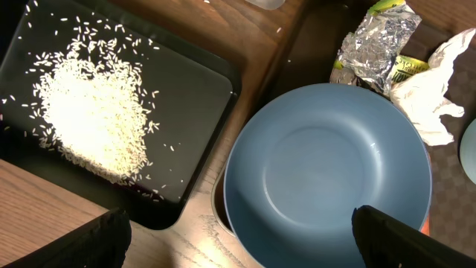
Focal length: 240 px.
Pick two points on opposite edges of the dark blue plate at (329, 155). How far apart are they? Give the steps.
True span ≈ 19.7 cm
Edges: (225, 176), (431, 176)
Span in the image = 431 - 225 = 206 px
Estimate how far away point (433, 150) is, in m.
0.279
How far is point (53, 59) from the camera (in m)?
0.270
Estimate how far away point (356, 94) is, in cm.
23.3
